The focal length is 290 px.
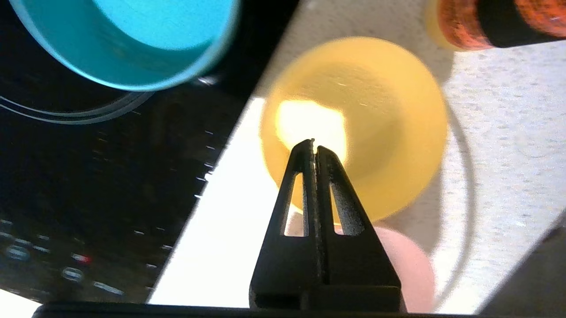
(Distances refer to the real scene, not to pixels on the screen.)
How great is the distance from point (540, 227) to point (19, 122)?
0.429 metres

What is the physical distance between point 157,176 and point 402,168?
18.7 centimetres

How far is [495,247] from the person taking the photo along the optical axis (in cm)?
25.6

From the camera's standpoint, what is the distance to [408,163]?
0.209 meters

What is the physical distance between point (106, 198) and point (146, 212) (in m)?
0.033

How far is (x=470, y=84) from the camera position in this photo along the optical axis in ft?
0.692

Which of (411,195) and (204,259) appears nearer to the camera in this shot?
(411,195)

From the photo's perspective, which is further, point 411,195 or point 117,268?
point 117,268

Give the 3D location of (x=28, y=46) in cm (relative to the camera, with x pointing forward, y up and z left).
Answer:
(19.4, 7.8, 17.3)

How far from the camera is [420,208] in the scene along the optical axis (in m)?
0.242

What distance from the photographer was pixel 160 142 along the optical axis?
21.8 centimetres

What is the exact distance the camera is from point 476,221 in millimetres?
247

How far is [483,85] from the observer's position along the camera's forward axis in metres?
0.211

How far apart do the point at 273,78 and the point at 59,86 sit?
0.501ft

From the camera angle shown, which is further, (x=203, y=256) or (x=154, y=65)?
(x=203, y=256)

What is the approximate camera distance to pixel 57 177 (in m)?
0.222

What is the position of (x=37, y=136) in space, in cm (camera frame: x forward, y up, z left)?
(21.2, 1.9, 18.4)

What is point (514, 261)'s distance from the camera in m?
0.262

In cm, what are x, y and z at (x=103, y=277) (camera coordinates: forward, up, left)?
(25.0, -10.1, 15.8)

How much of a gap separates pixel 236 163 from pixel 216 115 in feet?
0.132

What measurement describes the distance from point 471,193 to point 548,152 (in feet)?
0.217
